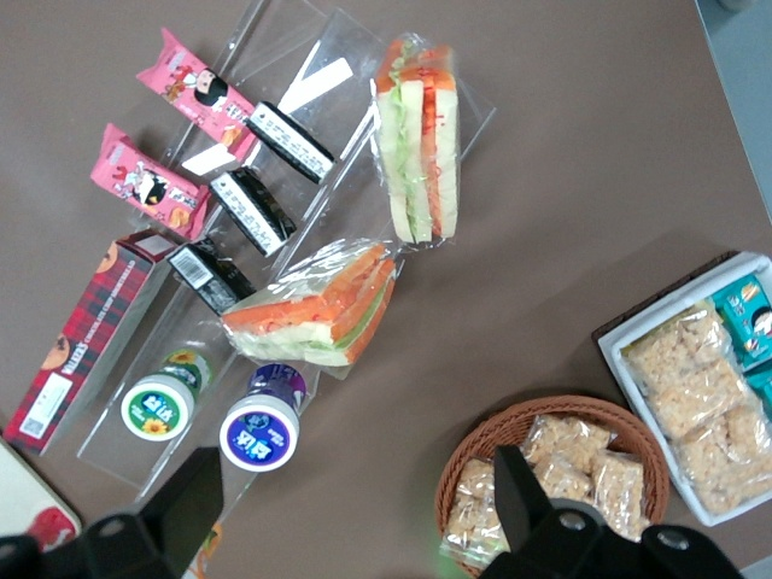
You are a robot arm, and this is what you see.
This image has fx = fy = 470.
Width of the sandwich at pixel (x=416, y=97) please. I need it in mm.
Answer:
about 50 mm
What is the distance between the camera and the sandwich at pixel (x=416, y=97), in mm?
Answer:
about 264 mm
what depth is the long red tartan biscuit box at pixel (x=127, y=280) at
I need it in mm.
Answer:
about 420 mm
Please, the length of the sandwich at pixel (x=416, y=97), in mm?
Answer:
about 147 mm
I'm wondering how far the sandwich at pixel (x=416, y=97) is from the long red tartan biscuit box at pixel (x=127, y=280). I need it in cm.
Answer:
about 31.5 cm
